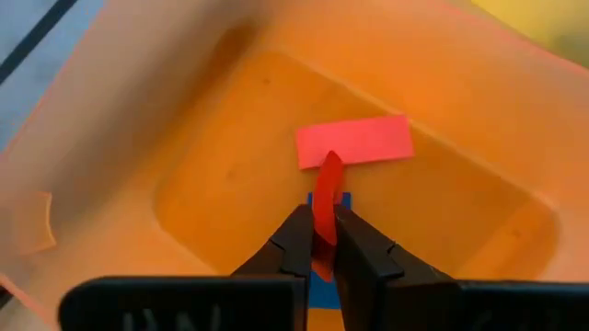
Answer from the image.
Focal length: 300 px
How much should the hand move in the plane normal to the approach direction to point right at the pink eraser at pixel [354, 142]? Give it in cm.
Right by 1.5 centimetres, up by 2.1 centimetres.
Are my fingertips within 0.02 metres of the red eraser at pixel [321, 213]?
Yes.
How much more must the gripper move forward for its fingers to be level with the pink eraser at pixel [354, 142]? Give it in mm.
32 millimetres.
